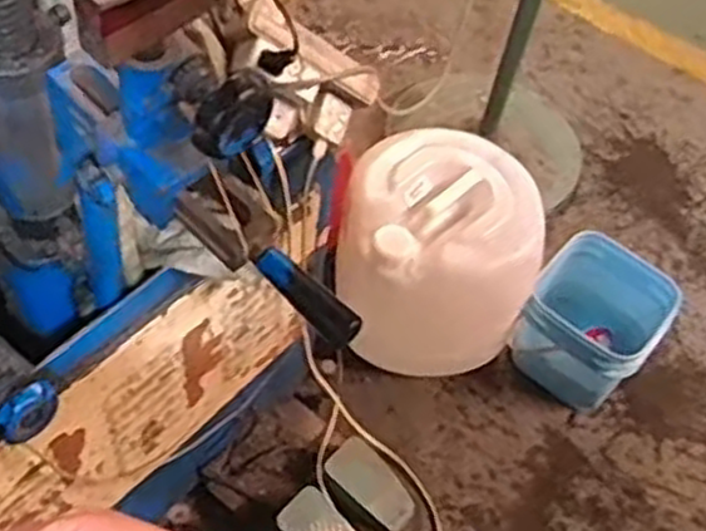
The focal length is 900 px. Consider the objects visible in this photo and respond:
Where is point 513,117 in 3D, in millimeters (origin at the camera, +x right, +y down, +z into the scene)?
(342, -315, 1905)

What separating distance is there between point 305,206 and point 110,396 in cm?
29.6

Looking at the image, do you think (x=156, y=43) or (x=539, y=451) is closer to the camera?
(x=156, y=43)

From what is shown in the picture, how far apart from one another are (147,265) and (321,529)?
53.5 cm

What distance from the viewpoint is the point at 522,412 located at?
1539 millimetres

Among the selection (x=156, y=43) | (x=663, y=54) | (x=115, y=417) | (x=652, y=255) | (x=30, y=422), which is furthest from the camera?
(x=663, y=54)

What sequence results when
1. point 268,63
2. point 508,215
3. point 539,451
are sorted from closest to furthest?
point 268,63
point 508,215
point 539,451

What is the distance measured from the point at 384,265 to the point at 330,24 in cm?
90.7

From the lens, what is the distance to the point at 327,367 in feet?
4.84

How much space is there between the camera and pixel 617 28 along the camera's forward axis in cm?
218.1

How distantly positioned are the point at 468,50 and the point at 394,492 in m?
1.18

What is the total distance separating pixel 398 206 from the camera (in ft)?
4.51

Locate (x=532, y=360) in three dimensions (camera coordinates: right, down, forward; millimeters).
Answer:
(305, 162, 1531)

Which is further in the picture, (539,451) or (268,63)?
(539,451)

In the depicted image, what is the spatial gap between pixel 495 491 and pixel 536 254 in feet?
1.29

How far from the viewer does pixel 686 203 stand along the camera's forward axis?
189.8 cm

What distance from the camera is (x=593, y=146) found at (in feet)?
6.45

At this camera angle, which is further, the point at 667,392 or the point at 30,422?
the point at 667,392

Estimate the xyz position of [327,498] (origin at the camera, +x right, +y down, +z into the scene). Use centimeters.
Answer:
(-3.6, 33.3, 129.0)

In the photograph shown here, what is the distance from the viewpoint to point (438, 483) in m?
1.45

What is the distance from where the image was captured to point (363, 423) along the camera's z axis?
148.5 centimetres

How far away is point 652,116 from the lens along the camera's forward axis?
2057mm

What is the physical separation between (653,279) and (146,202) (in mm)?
1122
